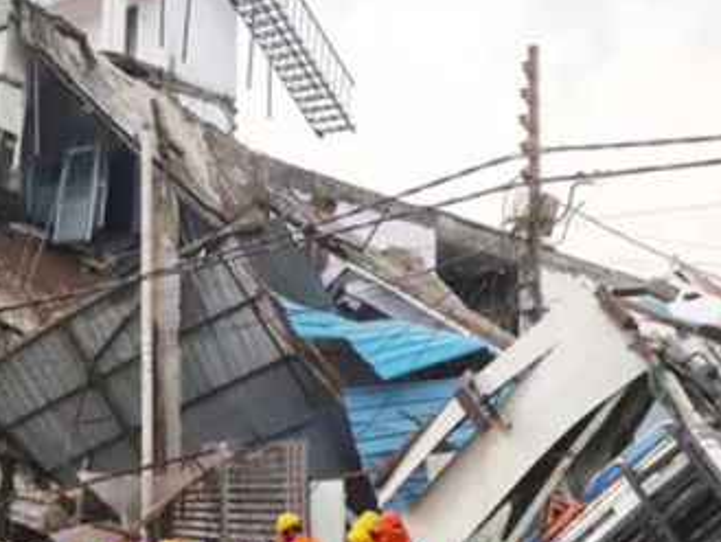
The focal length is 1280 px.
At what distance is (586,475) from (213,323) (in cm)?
979

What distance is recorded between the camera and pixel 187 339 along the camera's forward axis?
17.2 m

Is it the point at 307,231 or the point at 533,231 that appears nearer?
the point at 307,231

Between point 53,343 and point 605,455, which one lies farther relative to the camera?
point 53,343

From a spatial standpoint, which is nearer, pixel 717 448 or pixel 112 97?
pixel 717 448

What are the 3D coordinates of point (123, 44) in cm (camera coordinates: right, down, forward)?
(-477, -457, 2555)

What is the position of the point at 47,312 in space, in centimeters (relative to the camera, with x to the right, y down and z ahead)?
(-476, 63, 1903)

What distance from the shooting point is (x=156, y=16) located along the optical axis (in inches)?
1030

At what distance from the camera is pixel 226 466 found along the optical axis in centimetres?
1482

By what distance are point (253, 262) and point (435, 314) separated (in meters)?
3.43

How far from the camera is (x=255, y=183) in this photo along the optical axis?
835 inches

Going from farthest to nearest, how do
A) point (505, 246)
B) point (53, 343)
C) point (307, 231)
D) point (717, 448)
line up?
point (505, 246) > point (53, 343) > point (307, 231) > point (717, 448)

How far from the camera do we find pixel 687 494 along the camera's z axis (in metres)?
6.86

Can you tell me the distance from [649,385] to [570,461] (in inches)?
28.3

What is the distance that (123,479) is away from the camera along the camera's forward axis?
1566cm

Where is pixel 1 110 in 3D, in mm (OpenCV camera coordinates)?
(-5402, -2427, 18796)

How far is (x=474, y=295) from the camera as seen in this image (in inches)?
1202

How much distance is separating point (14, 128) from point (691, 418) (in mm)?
14028

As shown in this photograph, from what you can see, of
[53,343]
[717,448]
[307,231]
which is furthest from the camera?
[53,343]

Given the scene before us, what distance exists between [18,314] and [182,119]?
4072mm

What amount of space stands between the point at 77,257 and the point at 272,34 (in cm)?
930

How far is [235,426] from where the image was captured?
17177mm

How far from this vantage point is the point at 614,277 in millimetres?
32450
